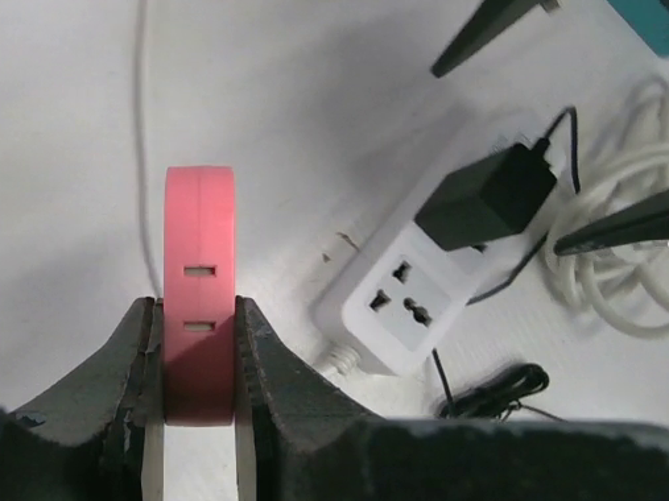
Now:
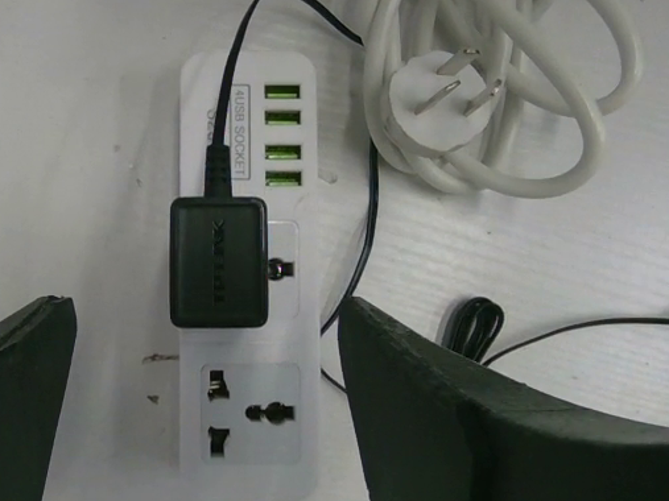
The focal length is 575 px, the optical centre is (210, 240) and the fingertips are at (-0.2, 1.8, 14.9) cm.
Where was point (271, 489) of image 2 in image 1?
[388, 353]
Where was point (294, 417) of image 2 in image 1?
[428, 325]
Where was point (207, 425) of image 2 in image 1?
[380, 287]
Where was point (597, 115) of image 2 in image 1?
out of view
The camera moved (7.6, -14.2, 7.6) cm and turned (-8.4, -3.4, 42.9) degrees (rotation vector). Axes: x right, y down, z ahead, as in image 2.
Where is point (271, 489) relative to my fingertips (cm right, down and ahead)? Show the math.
In image 1: (388, 353)
Lens distortion: small
With the camera's turn undone = (388, 353) rotated by (8.4, 3.4, -42.9) degrees = (423, 110)
Parallax in y = 110 - 489 = -379 px
Pixels from centre = 110 - 240 = -130 px
Depth = (focal length × move down - pixels from centre × move ahead) / parallax = (575 × (-14.2) - (-130) × 7.6) / (-379) = (-8165 - (-988)) / (-379) = -7177 / (-379) = 18.9 cm
Right of the camera = (x - centre x) × depth / focal length = (271 - 210) × 18.9 / 575 = 2.0 cm
Down from the camera = (y - centre y) × depth / focal length = (489 - 240) × 18.9 / 575 = 8.2 cm
Offset = (right, down, depth) - fingertips = (2.0, 8.2, 18.9) - (-0.2, 1.8, 14.9) = (2.2, 6.4, 4.0) cm
If I closed now, would that point be between the fingertips? no
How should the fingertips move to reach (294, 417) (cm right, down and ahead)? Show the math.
In image 1: (428, 325)
Lens distortion: small
With the camera's turn undone = (428, 325) rotated by (8.4, 3.4, -42.9) degrees = (436, 60)
Parallax in y = 60 - 417 = -357 px
Pixels from centre = 60 - 240 = -180 px
Depth = (focal length × move down - pixels from centre × move ahead) / parallax = (575 × (-14.2) - (-180) × 7.6) / (-357) = (-8165 - (-1368)) / (-357) = -6797 / (-357) = 19.0 cm
Right of the camera = (x - centre x) × depth / focal length = (294 - 210) × 19.0 / 575 = 2.8 cm
Down from the camera = (y - centre y) × depth / focal length = (417 - 240) × 19.0 / 575 = 5.8 cm
Offset = (right, down, depth) - fingertips = (2.8, 5.8, 19.0) - (-0.2, 1.8, 14.9) = (3.0, 4.0, 4.1) cm
If I closed now, would that point be between the fingertips? no
